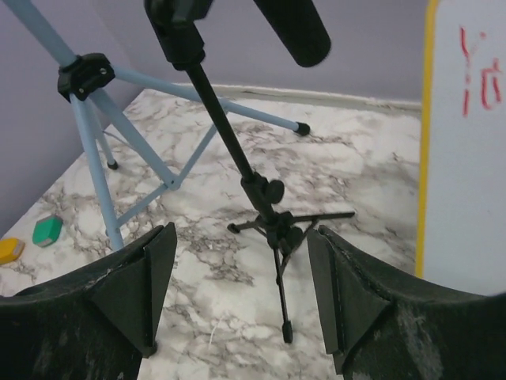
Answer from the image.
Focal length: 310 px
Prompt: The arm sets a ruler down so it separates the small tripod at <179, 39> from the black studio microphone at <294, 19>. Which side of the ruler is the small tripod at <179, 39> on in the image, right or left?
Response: left

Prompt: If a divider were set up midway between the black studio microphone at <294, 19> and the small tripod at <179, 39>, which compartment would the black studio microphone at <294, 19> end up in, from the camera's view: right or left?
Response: right

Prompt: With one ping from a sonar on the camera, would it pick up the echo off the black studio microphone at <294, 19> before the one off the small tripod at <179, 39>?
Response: no

